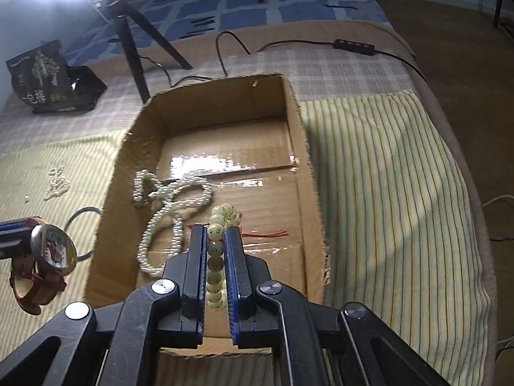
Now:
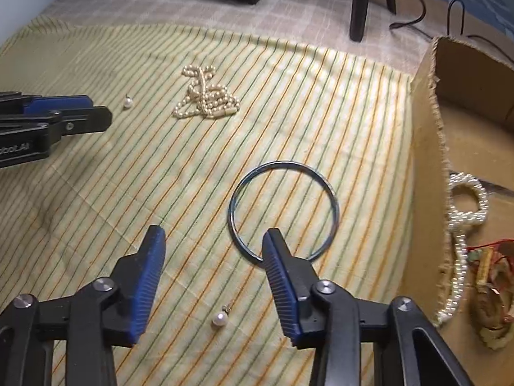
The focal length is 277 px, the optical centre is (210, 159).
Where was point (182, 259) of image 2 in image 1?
hidden
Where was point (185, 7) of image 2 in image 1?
[55, 126]
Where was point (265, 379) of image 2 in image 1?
hidden
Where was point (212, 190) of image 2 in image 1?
hidden
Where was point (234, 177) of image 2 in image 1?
[65, 222]
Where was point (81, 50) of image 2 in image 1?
[5, 171]
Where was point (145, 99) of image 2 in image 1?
[34, 194]
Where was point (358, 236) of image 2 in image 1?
hidden
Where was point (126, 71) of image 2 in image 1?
[26, 180]
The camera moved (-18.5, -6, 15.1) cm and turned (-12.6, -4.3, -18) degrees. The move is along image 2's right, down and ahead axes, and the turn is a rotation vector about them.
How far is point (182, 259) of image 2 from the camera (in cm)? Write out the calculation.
Match in image 1: hidden, so can't triangulate
Depth by eye: about 16.1 cm
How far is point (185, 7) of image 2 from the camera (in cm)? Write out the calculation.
Match in image 1: (55, 126)
Lens distortion: too large to triangulate
Depth by eye: about 30.9 cm
